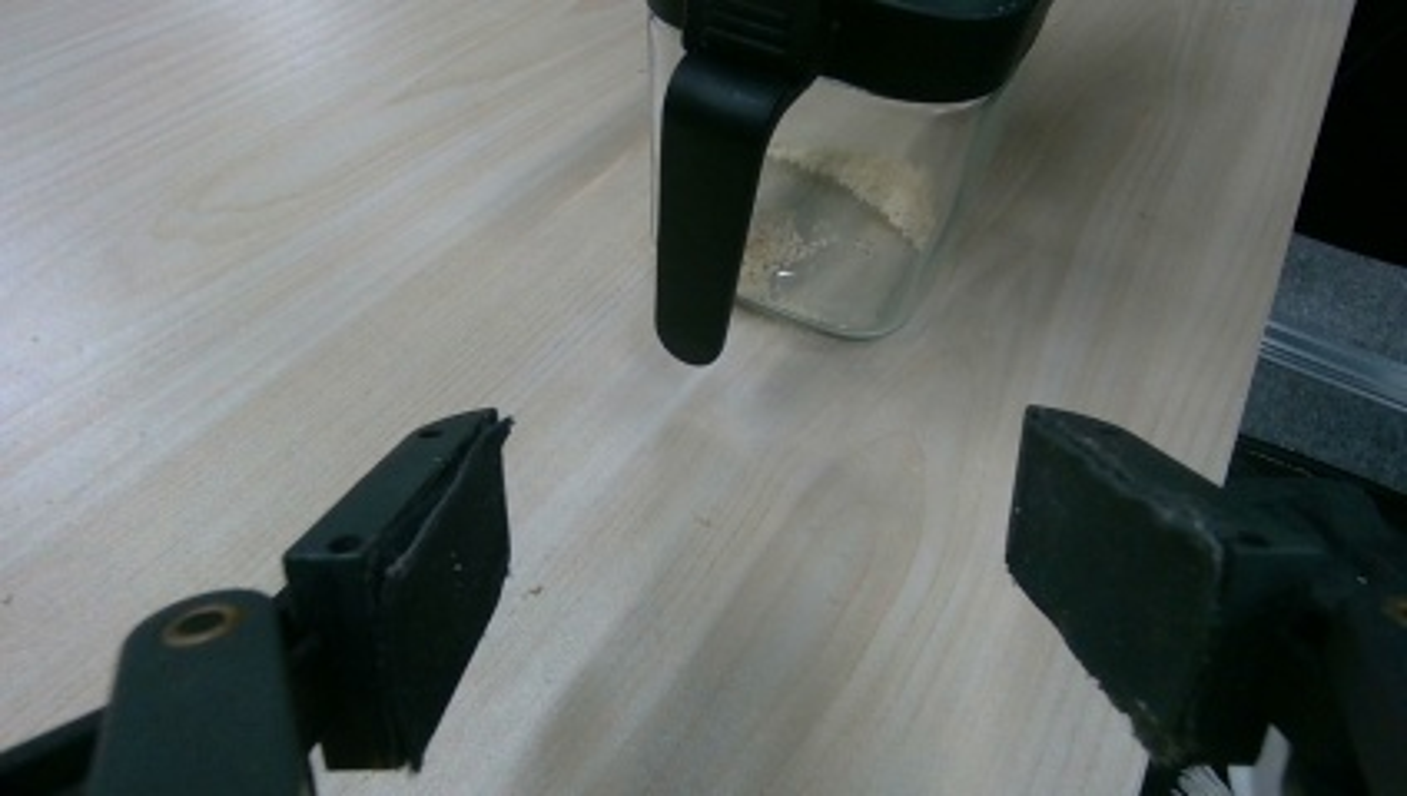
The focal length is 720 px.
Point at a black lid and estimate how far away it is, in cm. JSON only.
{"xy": [920, 51], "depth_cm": 11.5}
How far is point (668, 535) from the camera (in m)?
0.15
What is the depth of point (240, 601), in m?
0.07
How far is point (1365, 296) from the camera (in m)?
1.07
